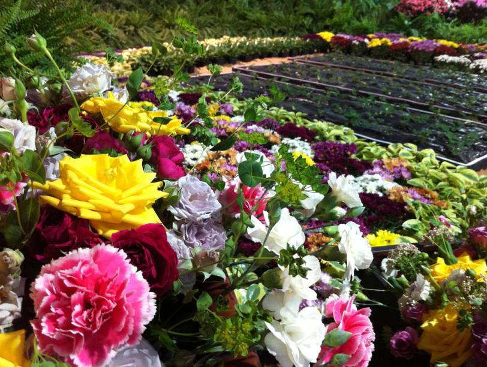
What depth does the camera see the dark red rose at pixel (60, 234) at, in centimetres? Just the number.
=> 54.5
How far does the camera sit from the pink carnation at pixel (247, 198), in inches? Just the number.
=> 27.2
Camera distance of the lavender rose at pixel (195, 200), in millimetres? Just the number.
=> 650
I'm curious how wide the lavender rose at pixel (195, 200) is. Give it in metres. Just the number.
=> 0.047
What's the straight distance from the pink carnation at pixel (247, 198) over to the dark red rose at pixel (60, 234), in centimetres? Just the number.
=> 21.2
